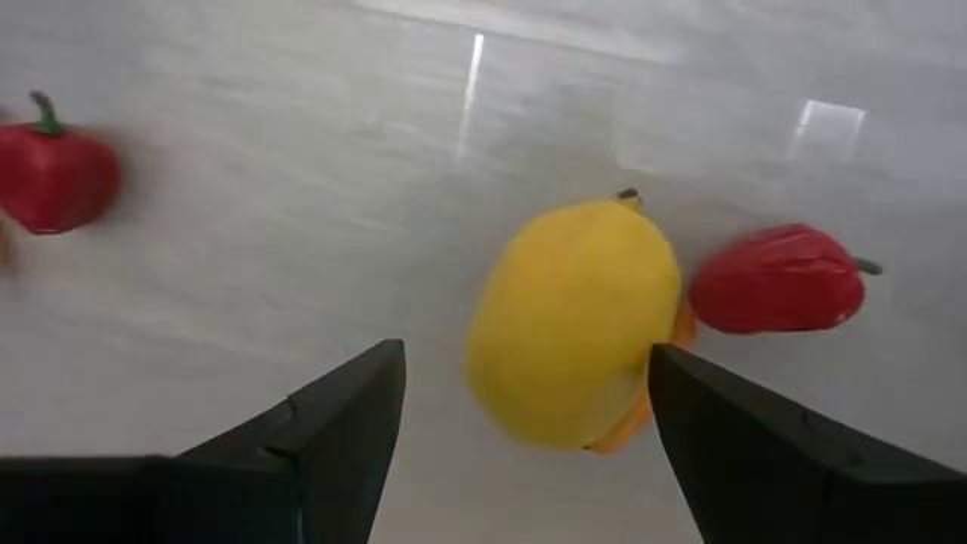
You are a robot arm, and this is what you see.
the red berry at 775,283 depth along approach from fingertips:
25 millimetres
the yellow lemon-like fruit at 571,327 camera depth:
115 millimetres
gripper-frame up/down to the red berry at 775,283:
up by 8 millimetres
the red berry at 775,283 left-right offset from the gripper axis:
right by 67 millimetres
the yellow lemon-like fruit at 571,327 lateral displacement from the gripper axis:
right by 10 millimetres
